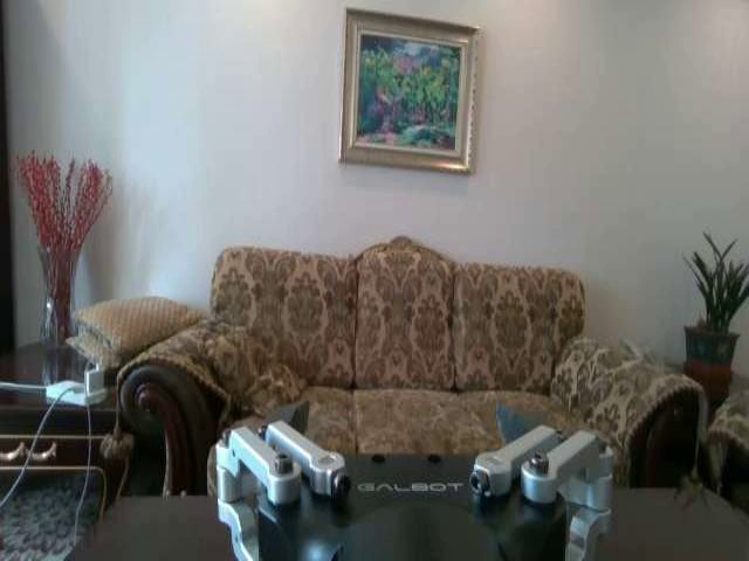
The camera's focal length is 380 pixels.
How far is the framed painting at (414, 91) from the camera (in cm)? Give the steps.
Real size ≈ 78.3 cm
Endpoints: (343, 88), (474, 94)
Size in pixels = √((474 - 343)² + (94 - 88)²) = 131 px
Distance = focal length · real size / size in pixels = 380 · 78.3 / 131 = 227.1 cm
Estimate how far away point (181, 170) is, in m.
2.156
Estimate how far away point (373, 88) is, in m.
2.233
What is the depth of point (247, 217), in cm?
221.0
